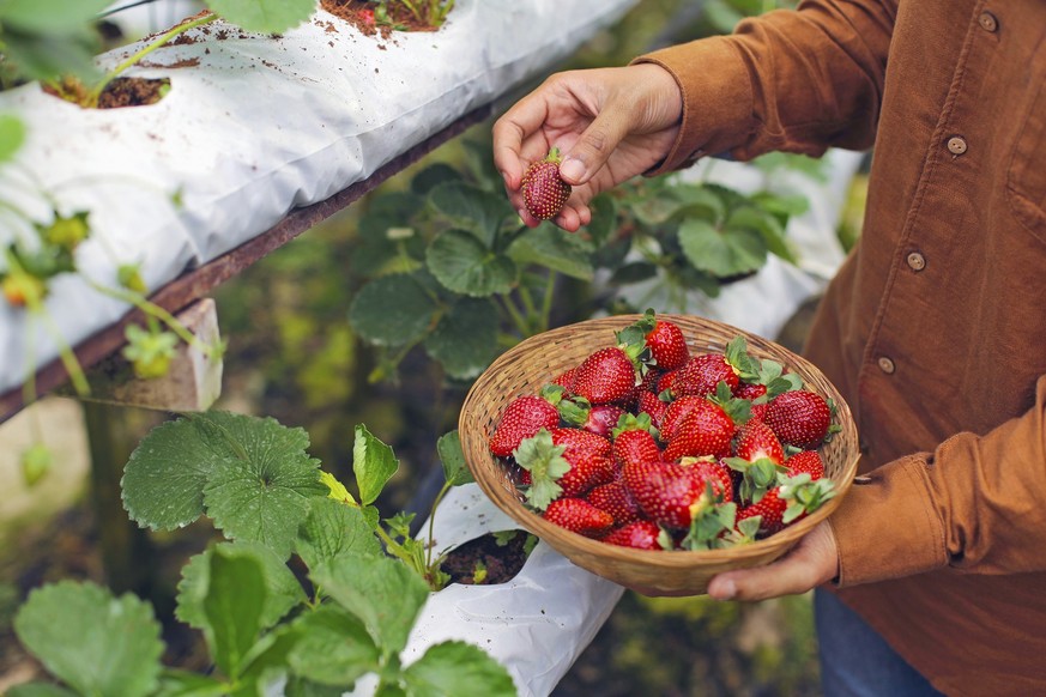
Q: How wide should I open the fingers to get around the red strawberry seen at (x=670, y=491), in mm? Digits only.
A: 41
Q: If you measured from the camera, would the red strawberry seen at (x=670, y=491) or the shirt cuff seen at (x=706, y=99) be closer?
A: red strawberry
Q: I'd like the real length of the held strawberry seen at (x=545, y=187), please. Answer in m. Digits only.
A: 0.050
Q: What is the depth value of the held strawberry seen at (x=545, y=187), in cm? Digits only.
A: 104.4
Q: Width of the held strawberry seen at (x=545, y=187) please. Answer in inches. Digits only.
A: 1.4
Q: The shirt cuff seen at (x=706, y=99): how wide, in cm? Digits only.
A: 9.9
